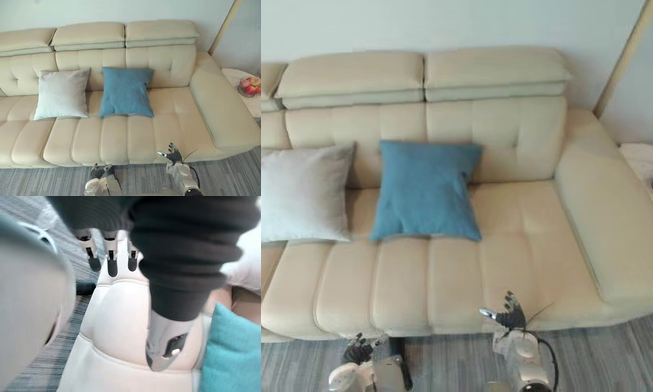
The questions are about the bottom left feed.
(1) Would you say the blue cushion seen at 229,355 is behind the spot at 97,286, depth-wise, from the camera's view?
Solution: No
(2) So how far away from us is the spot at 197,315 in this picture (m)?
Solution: That's 0.065 m.
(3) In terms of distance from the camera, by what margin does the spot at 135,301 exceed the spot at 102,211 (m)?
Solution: Roughly 0.253 m.
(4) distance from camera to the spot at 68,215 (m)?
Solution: 0.068 m, roughly.
